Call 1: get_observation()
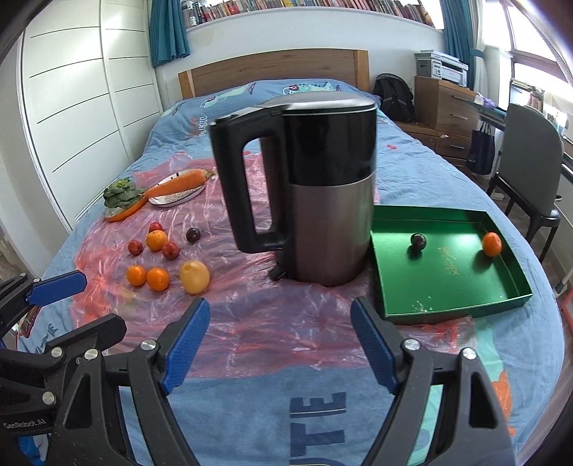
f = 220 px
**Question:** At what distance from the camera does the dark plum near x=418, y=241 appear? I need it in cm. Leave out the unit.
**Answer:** 30.2

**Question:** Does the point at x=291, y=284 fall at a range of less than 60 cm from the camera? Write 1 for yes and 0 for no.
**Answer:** 1

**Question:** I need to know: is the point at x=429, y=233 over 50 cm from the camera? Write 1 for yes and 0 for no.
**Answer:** 0

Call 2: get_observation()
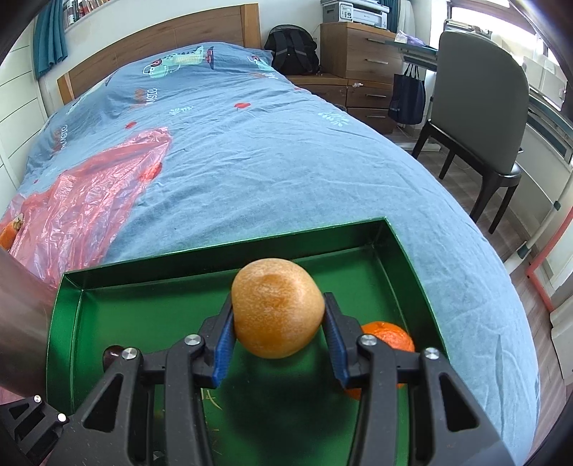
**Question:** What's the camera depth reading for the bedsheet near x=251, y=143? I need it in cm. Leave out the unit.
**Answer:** 30.1

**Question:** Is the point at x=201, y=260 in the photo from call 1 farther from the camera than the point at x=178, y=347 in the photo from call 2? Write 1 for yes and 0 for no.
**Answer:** 1

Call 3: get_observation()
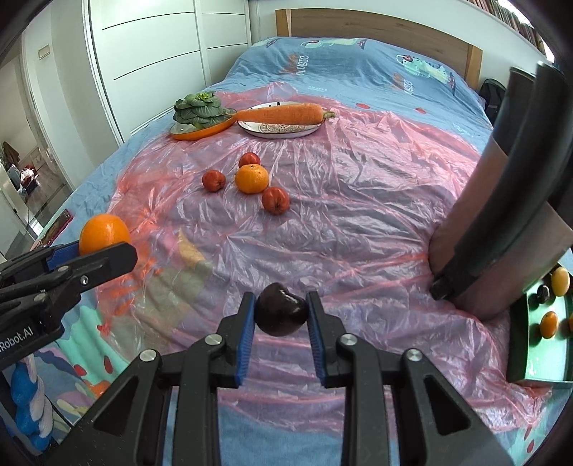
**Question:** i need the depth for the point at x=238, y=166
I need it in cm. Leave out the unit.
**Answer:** 33.0

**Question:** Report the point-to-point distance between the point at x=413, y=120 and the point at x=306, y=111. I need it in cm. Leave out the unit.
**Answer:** 28.1

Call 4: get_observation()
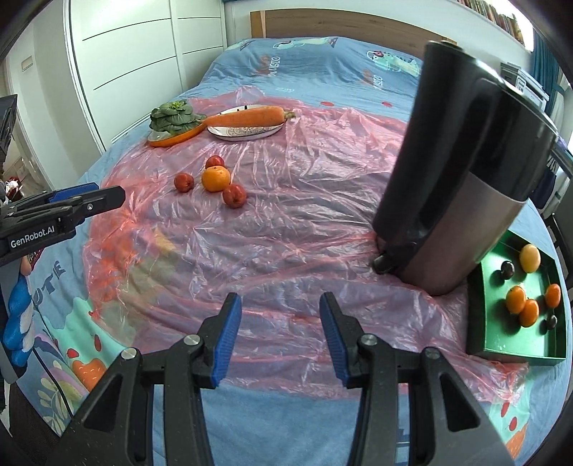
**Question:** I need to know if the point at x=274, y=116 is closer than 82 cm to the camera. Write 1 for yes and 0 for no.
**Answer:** 1

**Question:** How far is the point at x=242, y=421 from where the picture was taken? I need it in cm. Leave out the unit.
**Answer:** 14.2

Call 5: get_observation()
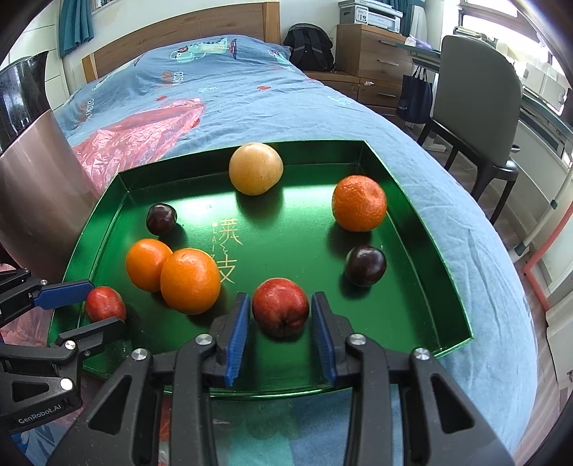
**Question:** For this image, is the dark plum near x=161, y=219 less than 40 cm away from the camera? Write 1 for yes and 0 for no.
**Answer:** 1

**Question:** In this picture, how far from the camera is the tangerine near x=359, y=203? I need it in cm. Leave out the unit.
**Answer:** 14.9

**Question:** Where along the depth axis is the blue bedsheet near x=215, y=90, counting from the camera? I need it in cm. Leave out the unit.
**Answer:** 54.2

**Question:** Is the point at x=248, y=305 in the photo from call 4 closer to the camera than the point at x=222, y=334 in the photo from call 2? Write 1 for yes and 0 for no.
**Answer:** 0

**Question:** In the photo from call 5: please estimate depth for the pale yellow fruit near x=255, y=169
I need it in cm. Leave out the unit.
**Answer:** 18.3

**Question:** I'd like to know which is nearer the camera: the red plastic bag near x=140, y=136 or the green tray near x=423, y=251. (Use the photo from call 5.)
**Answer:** green tray

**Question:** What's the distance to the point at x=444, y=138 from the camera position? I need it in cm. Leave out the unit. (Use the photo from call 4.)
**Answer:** 8.1

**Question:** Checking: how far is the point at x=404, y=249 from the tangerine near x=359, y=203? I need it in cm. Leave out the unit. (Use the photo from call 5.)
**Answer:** 5.9

